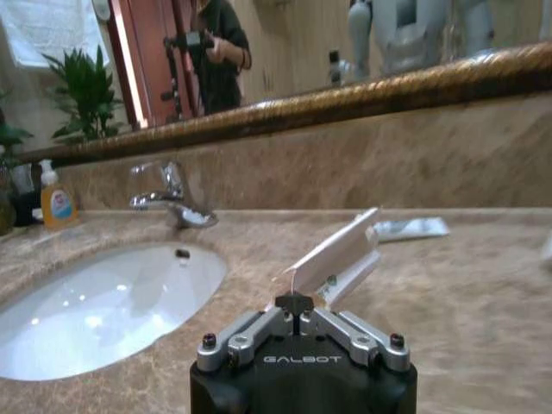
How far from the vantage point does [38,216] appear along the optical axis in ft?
3.053

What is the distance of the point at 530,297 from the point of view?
0.898 ft

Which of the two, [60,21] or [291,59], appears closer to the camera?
[60,21]

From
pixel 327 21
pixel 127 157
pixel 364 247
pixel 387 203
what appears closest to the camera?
pixel 364 247

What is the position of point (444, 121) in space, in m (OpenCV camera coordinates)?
(0.265, -0.110, 0.443)

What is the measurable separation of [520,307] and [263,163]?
0.460m

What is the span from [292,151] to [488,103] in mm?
327

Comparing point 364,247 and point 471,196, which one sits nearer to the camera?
point 364,247

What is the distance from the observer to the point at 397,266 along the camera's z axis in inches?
14.28

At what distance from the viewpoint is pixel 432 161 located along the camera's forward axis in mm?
463

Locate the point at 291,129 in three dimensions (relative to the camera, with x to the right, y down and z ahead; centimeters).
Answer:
(2.6, -12.7, 56.8)

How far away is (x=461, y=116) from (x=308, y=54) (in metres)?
1.788

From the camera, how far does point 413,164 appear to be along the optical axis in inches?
18.77

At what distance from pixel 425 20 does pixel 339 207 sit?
2.959 ft

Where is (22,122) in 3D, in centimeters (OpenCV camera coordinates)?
(-107.6, -29.0, 117.9)

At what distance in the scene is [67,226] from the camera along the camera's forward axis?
86.5 centimetres

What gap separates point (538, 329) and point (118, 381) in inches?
15.40

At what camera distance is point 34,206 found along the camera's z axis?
3.153 ft

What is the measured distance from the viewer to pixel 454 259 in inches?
13.90

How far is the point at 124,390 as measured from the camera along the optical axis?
27.0 centimetres

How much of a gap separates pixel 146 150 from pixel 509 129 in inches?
31.11

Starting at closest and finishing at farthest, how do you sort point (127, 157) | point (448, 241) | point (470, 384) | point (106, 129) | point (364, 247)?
1. point (470, 384)
2. point (364, 247)
3. point (448, 241)
4. point (127, 157)
5. point (106, 129)

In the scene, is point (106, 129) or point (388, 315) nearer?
point (388, 315)
